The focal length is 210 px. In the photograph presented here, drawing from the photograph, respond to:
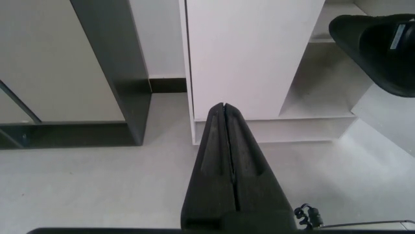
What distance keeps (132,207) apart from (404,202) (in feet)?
2.84

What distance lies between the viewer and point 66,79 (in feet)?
1.76

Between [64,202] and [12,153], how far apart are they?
31.7 cm

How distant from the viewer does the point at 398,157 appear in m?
0.78

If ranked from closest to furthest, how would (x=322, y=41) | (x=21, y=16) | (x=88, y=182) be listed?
(x=21, y=16)
(x=322, y=41)
(x=88, y=182)

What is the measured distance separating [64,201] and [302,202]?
2.457 ft

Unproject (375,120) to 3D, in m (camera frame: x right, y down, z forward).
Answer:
(0.504, 0.000, 0.624)

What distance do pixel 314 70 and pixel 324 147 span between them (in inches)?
11.71

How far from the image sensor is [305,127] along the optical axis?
2.619 ft

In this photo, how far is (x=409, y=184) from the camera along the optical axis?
71.4 cm

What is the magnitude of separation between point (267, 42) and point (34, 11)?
1.580 ft

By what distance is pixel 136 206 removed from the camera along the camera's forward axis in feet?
2.14

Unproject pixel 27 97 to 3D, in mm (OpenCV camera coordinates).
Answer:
(-491, -62, 573)

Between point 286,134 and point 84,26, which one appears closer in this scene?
point 84,26

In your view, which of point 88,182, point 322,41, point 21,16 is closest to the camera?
point 21,16

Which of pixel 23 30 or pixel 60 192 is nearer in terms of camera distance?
pixel 23 30

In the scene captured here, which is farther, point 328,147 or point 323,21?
point 328,147

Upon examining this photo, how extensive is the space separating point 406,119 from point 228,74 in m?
0.49

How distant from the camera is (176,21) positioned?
0.72 meters

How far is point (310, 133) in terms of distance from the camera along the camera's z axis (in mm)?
791

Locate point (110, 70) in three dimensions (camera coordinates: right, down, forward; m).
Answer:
(-0.249, -0.130, 0.544)

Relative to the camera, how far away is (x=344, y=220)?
0.63 meters

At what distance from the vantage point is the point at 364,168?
74.5 centimetres
